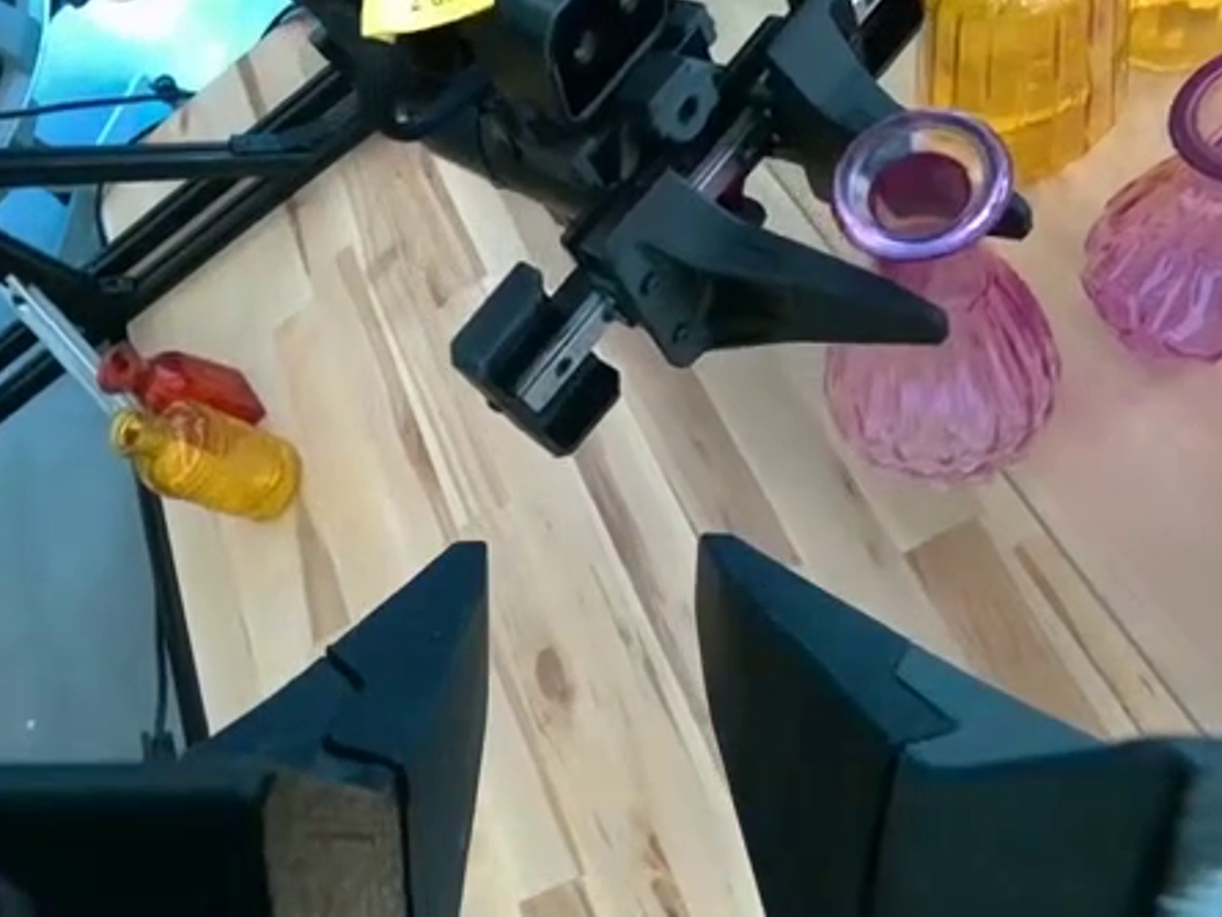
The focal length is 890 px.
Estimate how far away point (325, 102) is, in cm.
72.0
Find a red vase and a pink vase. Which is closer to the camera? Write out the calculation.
Red vase: at (171, 380), depth ~ 61.1 cm
Pink vase: at (940, 407), depth ~ 25.9 cm
Compare the depths: 25.9 < 61.1
Closer: pink vase
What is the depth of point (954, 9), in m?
0.27
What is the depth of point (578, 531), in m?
0.53
